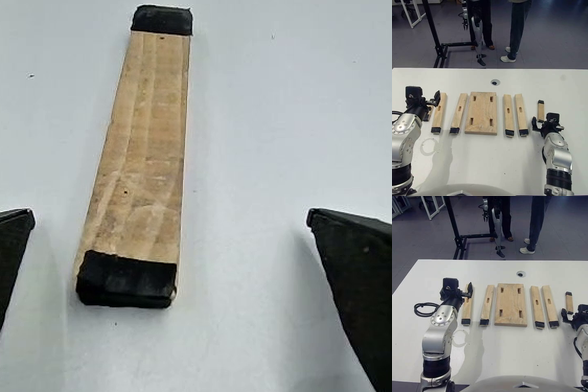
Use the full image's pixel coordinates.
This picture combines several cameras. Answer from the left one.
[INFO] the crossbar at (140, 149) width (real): 0.03 metres
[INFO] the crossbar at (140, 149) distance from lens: 0.11 metres
